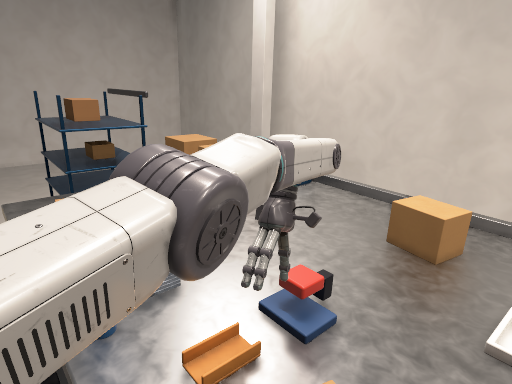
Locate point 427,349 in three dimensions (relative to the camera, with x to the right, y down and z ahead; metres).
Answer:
(0.424, 0.389, 0.834)

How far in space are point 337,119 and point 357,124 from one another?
0.31m

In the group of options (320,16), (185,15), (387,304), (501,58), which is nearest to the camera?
(387,304)

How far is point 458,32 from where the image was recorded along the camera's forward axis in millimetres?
3226

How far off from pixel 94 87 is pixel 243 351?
6676 mm

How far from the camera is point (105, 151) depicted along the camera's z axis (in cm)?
286.8

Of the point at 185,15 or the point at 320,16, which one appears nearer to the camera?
the point at 320,16

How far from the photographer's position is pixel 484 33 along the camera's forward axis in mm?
3073

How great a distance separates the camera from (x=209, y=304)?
97.8cm

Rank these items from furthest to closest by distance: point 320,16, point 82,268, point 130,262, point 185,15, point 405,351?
point 185,15
point 320,16
point 405,351
point 130,262
point 82,268

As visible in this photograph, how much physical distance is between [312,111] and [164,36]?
13.079 ft

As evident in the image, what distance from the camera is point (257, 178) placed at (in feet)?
1.15

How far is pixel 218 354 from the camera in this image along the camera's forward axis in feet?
2.59

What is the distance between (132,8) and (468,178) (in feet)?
20.68

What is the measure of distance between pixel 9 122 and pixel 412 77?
6.07m

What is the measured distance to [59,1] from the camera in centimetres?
560.8

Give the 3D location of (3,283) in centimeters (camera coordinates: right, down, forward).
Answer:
(-12.7, 4.6, 17.0)

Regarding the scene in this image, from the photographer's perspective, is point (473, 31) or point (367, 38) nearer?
point (473, 31)

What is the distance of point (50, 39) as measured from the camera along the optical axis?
18.560 ft

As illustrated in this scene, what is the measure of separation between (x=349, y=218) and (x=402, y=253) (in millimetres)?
369

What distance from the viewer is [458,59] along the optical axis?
326.5 centimetres

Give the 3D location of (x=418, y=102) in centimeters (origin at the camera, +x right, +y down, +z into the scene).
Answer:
(174.1, -95.9, 361.8)

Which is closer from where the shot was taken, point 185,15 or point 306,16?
point 306,16
